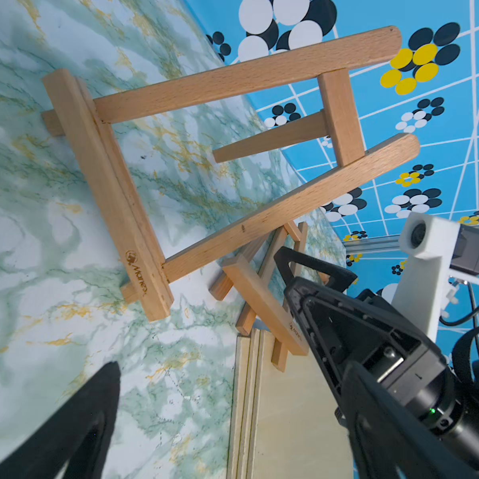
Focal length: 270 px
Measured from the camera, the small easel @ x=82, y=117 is 8 inches away.
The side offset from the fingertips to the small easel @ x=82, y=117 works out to 4 inches left.
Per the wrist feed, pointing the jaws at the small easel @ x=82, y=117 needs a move up.
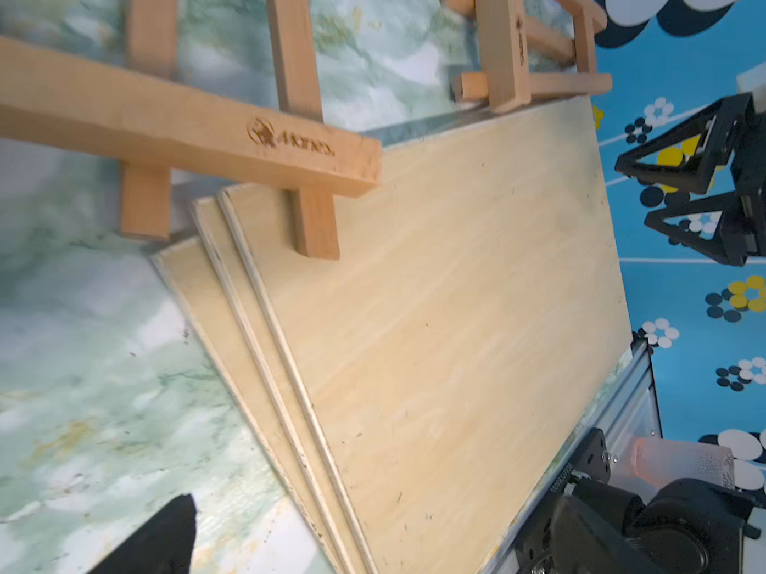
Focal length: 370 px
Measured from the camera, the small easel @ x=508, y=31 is 12 inches away.
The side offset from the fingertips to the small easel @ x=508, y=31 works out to 5 inches right.
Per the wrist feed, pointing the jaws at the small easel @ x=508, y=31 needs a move up.
